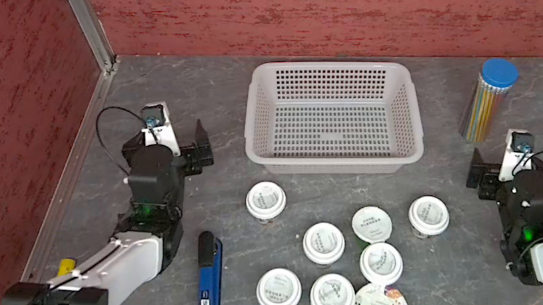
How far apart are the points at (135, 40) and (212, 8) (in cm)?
24.3
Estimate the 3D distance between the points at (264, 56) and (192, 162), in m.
0.505
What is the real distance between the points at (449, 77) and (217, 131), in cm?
59.1
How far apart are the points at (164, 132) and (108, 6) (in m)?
0.554
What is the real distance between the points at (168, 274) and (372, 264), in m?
0.373
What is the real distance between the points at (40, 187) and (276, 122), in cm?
50.3
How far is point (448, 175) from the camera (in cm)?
102.1
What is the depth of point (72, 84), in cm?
111.6
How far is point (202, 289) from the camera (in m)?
0.837
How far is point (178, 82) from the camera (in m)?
1.192
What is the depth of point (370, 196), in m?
0.992
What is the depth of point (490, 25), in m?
1.184
